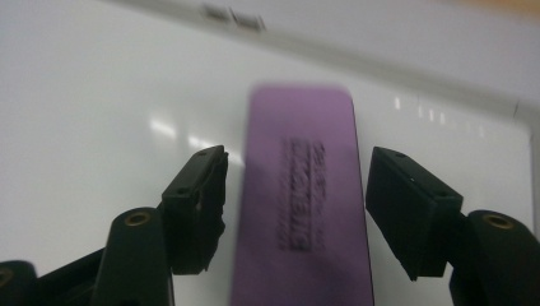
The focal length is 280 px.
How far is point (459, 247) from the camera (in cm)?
6.6
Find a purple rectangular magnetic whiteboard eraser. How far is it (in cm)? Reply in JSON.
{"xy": [302, 258], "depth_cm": 8.4}
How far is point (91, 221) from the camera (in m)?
0.13
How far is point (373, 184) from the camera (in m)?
0.09
